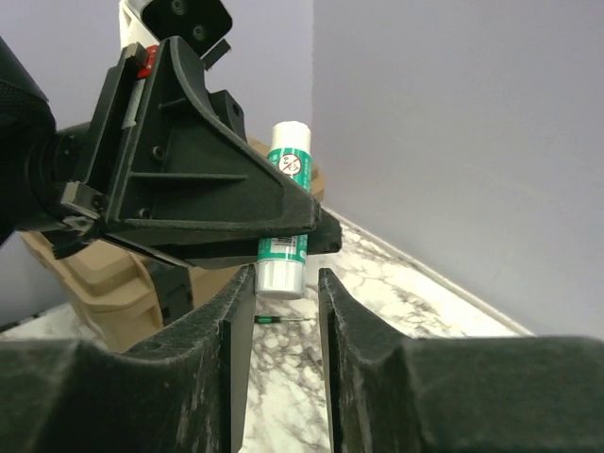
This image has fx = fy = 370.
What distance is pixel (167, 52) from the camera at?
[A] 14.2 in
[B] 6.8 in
[B]
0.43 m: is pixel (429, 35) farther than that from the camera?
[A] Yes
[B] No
[A]
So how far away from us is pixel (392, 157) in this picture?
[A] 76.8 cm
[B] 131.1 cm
[A]
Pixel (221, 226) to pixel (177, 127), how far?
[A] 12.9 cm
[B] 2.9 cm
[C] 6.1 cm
[C]
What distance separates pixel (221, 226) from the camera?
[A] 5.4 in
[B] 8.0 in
[A]
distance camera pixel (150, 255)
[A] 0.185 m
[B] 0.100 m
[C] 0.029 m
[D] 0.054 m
[A]
